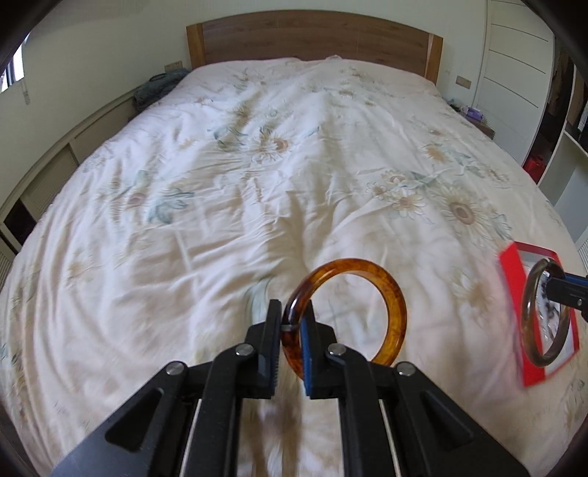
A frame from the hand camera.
camera range to the point at <160, 149> - 43.7cm
camera range to the bed at pixel <257, 165> - 35.8cm
camera range to the point at <355, 293> - 22.6cm
camera range to the point at <319, 255> - 25.4cm
camera range to the point at <318, 130> - 40.1cm
camera range to the point at <429, 175> - 35.1cm
the point at <172, 310> camera depth - 19.8cm
